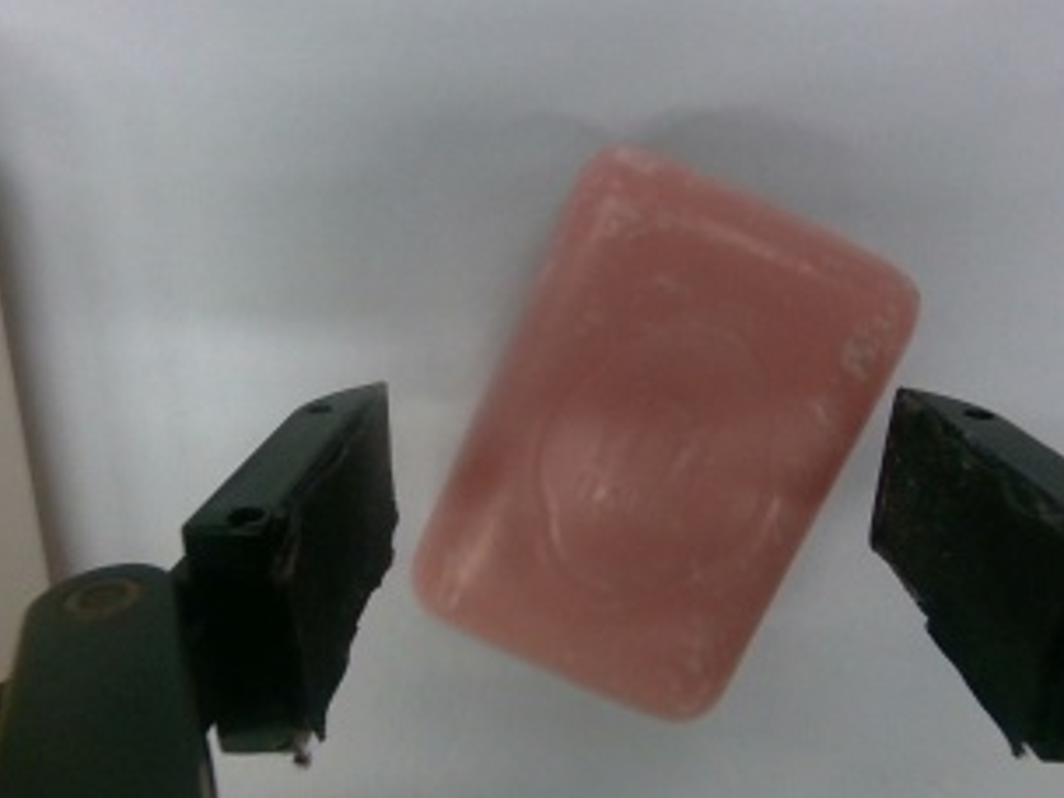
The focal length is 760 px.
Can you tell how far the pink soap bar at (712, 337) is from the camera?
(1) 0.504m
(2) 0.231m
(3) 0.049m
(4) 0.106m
4
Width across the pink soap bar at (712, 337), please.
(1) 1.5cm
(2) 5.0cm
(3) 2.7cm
2
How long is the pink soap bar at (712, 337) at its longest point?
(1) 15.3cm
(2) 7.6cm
2
